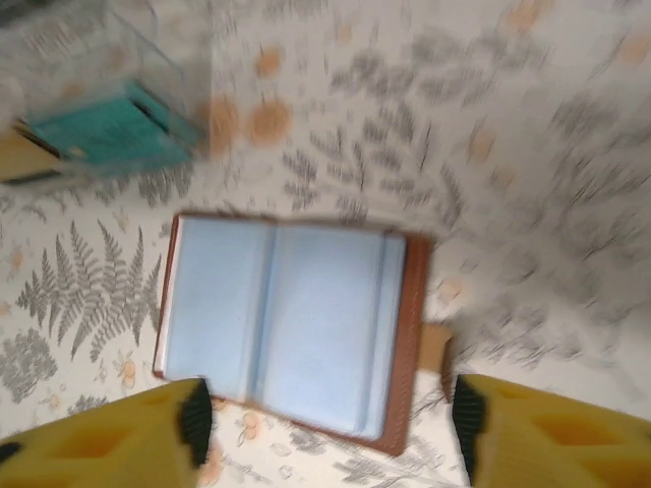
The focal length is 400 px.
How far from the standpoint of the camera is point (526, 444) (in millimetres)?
62

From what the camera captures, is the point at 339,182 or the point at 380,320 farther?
the point at 339,182

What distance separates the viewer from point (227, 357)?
0.714 feet

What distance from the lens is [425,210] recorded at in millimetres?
190

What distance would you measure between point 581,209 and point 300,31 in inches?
6.93

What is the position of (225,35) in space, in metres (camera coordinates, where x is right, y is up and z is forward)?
(-0.066, 0.134, 0.252)

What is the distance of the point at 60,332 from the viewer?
291 millimetres

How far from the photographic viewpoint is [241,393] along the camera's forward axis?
212 mm

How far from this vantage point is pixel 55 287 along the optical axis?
0.298m

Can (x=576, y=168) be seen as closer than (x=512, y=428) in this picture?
No

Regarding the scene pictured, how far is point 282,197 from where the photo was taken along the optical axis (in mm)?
223

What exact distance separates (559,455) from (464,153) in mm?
151

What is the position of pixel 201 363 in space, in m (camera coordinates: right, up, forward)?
(-0.072, -0.068, 0.224)

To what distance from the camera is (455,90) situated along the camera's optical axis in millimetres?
190

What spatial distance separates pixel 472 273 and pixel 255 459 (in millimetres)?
152

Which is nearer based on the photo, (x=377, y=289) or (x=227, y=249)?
(x=377, y=289)

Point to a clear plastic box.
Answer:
(102,127)

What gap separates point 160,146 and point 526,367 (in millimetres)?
227
